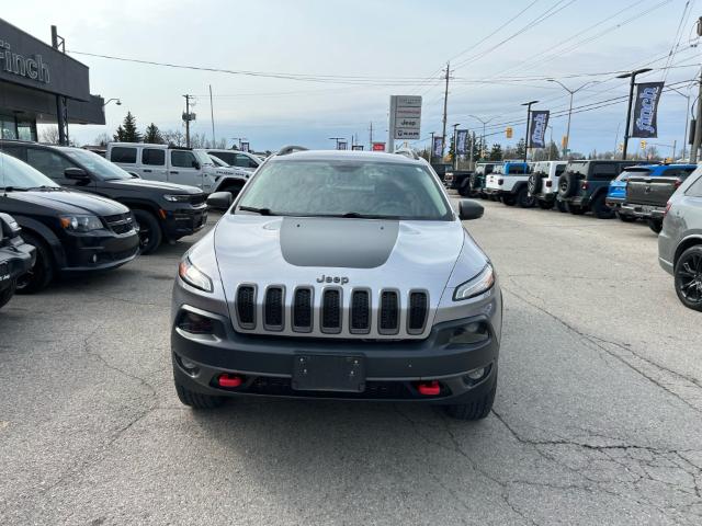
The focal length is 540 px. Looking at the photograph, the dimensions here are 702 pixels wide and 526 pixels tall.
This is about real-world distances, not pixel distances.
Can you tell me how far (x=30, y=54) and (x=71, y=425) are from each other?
21.5m

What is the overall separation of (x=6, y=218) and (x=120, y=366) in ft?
6.72

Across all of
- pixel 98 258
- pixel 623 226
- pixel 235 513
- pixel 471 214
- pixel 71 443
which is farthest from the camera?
pixel 623 226

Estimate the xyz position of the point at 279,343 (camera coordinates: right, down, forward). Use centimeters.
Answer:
(-37, 41, 274)

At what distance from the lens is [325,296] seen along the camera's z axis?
8.95 ft

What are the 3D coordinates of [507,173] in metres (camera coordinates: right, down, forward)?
(7.37, -4.21, 25.42)

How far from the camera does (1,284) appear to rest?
463 cm

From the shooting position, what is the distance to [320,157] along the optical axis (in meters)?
4.71

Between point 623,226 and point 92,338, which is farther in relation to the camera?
point 623,226

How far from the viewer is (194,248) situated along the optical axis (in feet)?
11.2

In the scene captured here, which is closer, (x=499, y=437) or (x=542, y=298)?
(x=499, y=437)

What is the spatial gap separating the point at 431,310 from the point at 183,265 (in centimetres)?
150

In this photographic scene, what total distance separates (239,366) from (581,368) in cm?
302

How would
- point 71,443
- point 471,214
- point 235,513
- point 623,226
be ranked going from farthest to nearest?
point 623,226 → point 471,214 → point 71,443 → point 235,513

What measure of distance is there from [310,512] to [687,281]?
6093 mm

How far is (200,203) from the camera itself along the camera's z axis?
32.3 feet

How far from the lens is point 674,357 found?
4773 mm

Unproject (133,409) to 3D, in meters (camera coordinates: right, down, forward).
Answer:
(-1.41, 0.95, 3.49)

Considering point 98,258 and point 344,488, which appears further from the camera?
point 98,258

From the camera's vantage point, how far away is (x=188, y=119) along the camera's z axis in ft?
238

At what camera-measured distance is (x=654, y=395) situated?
12.9ft

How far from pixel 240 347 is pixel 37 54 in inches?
890

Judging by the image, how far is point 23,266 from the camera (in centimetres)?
499
